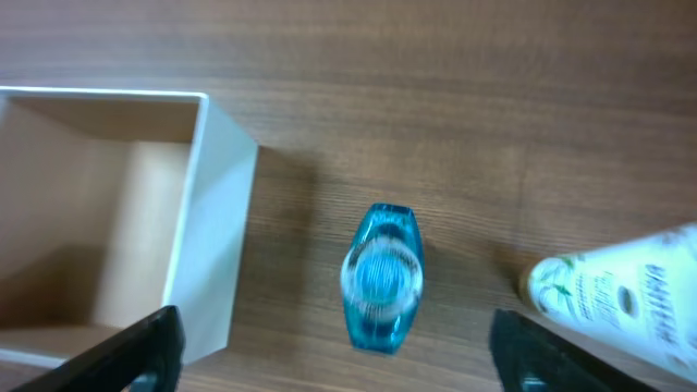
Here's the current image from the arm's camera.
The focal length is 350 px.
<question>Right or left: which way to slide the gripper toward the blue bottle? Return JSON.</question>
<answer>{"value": "right"}</answer>
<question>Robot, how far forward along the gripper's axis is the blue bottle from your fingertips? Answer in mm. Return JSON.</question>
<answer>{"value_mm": 39}</answer>
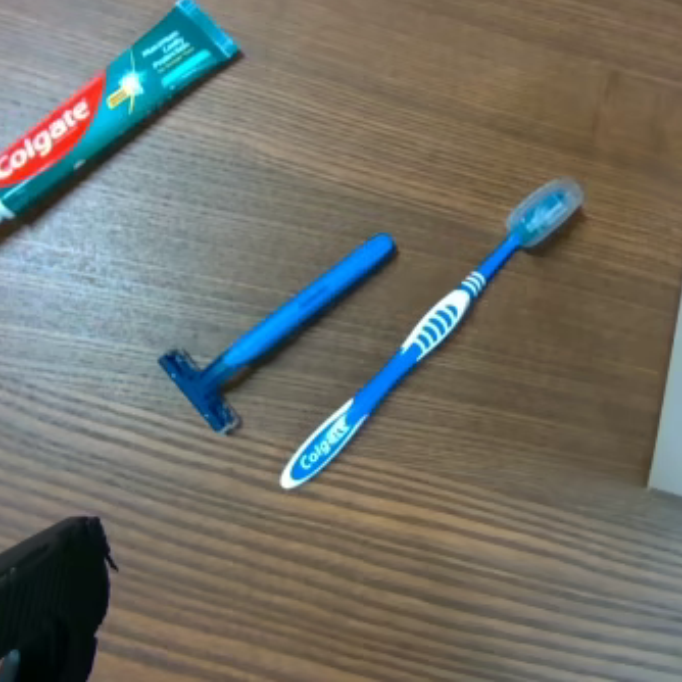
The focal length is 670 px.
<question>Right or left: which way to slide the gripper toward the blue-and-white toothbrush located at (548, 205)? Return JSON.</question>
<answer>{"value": "right"}</answer>
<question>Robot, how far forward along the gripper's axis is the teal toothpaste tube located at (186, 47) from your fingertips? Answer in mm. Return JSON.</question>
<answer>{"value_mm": 248}</answer>
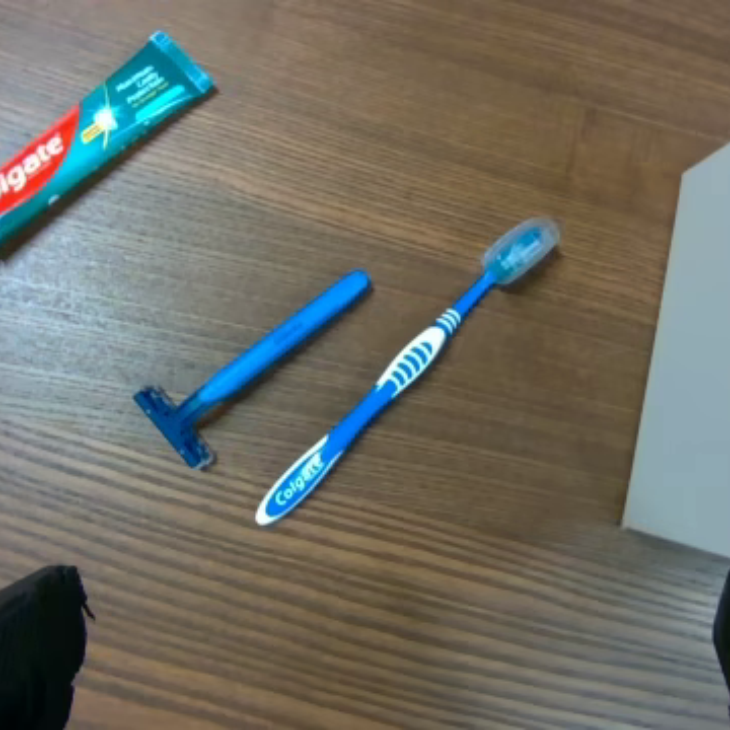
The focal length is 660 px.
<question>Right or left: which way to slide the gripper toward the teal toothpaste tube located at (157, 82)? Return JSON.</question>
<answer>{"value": "left"}</answer>
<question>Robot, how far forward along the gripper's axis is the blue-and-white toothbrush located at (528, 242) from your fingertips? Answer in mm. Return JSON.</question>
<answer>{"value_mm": 225}</answer>
